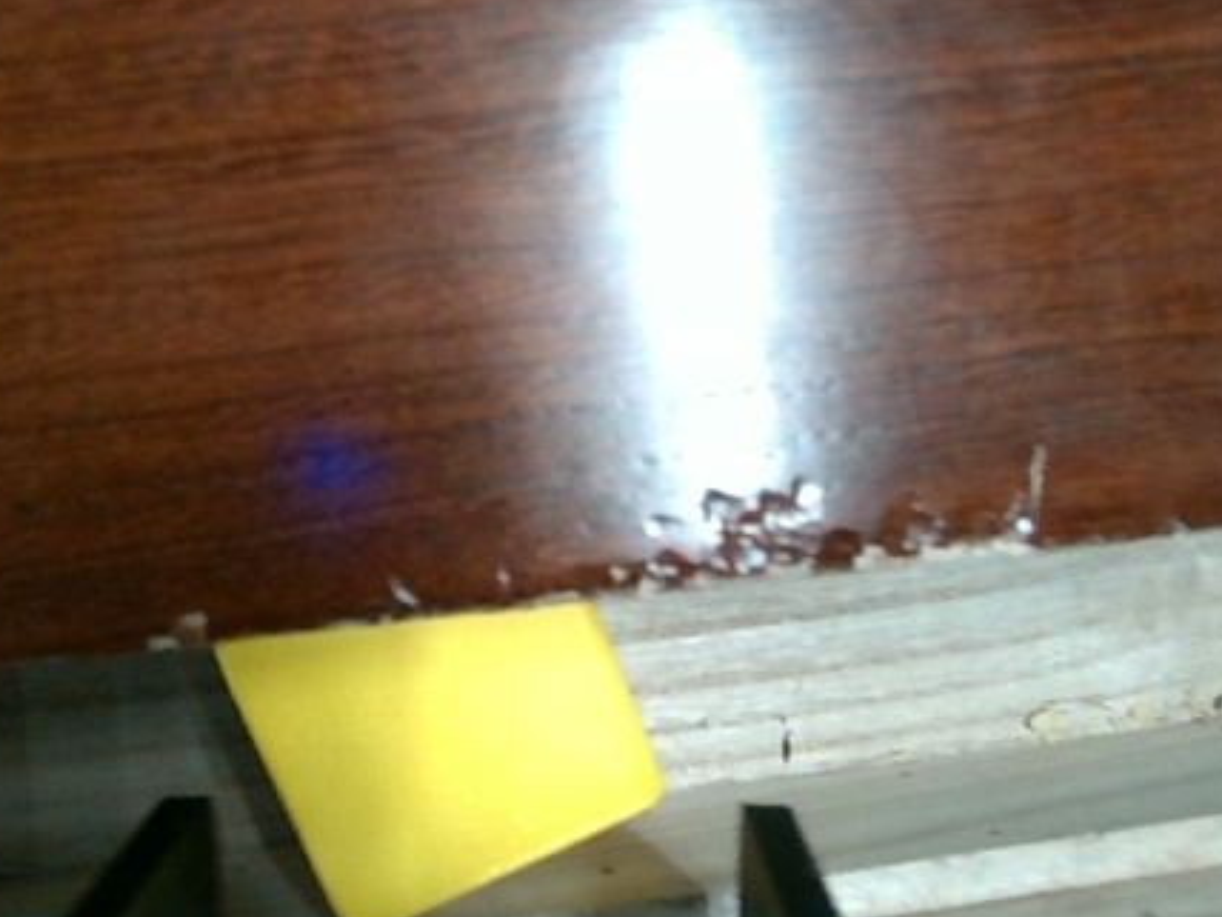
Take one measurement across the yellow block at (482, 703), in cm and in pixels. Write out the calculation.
True size ≈ 5.2 cm
Endpoints: (285, 795), (608, 645)
Apparent size = √((608 - 285)² + (795 - 645)²) = 356 px
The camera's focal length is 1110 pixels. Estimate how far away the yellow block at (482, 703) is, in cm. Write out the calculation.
Distance from the camera = focal length · true size / apparent size = 1110 · 5.2 / 356 = 16.2 cm
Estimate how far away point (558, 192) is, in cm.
11.5
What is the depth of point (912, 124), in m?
0.120
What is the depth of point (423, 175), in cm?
11.3
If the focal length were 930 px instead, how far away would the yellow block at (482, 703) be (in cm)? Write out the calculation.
Distance from the camera = focal length · true size / apparent size = 930 · 5.2 / 356 = 13.6 cm
